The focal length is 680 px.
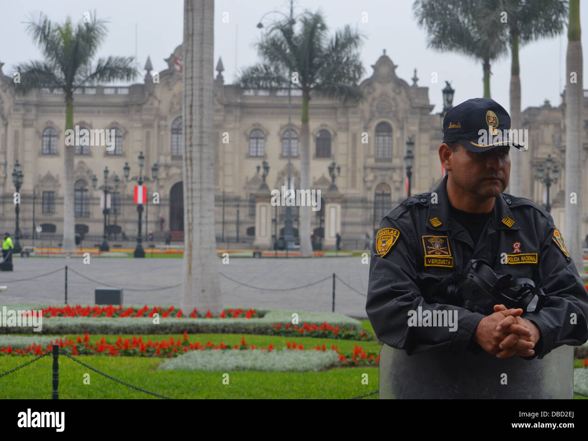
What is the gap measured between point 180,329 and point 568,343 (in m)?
8.55

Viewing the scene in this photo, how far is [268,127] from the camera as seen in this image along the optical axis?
52.4m

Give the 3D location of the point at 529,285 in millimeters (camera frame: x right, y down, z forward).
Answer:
(814, 224, 2332)

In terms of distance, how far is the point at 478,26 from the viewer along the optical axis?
2192 centimetres

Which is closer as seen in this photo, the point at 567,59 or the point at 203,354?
the point at 203,354

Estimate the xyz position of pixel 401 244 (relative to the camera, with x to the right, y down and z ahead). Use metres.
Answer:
(0.39, 0.09, 2.48)

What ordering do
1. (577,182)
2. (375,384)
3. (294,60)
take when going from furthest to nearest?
(294,60), (577,182), (375,384)

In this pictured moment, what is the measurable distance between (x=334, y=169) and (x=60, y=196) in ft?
67.0

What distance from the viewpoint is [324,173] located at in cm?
5199

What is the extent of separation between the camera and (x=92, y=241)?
45193mm

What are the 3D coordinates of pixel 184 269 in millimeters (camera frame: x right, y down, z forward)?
(-1812, 805, 11177)

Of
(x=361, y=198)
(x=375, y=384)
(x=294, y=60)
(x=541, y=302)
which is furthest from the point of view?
(x=361, y=198)

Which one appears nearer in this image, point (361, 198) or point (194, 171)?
point (194, 171)

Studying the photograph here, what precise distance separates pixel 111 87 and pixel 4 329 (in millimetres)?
45708

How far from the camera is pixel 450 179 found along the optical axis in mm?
2569

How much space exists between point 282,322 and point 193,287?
5.23ft

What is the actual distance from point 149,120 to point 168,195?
5962 mm

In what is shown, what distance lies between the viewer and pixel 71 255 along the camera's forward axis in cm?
3181

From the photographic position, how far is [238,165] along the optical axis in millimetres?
51918

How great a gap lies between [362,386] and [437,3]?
64.1 feet

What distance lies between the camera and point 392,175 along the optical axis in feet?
167

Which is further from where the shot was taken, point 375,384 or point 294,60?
point 294,60
